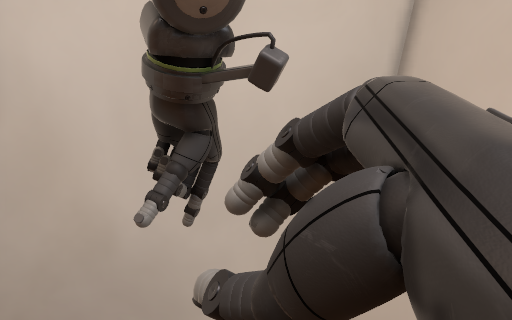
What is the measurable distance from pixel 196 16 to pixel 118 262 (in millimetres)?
450

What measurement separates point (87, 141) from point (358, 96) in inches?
21.90

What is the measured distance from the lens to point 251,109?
730mm

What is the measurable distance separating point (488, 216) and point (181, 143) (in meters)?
0.303

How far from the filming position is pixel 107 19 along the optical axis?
2.014 feet

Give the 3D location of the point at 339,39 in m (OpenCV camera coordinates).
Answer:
(0.165, -0.238, 0.828)

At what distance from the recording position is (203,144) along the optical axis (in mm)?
346

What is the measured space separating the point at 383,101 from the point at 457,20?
2.753ft

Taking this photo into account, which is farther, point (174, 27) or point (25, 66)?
point (25, 66)

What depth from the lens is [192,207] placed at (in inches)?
16.14

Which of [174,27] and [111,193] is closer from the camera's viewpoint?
[174,27]

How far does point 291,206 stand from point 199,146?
7.48 inches

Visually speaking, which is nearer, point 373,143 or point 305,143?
point 373,143

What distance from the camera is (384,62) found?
888mm

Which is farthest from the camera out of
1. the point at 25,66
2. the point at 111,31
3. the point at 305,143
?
the point at 111,31

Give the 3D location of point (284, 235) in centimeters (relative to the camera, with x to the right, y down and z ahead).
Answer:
(0.6, 1.7, 9.2)

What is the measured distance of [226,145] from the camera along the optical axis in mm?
706

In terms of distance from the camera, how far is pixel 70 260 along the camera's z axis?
0.586 m

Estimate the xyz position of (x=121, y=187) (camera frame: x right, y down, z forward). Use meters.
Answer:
(-0.200, 0.041, 0.621)

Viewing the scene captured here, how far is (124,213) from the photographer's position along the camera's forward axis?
623 mm

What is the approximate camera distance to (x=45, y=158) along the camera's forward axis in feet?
1.877

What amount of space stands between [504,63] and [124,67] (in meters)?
0.614

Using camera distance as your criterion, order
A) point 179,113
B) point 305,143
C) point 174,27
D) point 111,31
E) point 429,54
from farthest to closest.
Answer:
point 429,54, point 111,31, point 179,113, point 174,27, point 305,143
